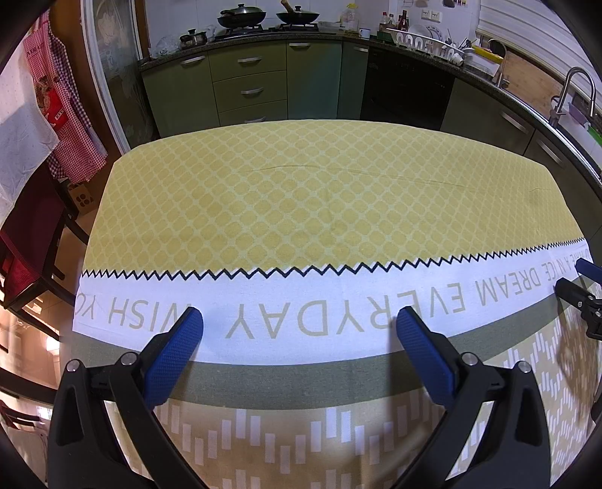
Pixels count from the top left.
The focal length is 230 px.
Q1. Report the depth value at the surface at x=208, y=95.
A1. Roughly 42.6 in.

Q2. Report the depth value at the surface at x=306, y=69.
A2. Roughly 45.4 in.

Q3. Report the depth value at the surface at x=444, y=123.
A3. Roughly 30.5 in.

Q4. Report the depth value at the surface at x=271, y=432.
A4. Roughly 3.2 in.

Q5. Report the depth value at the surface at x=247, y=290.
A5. Roughly 4.8 in.

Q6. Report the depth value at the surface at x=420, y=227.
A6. Roughly 5.7 in.

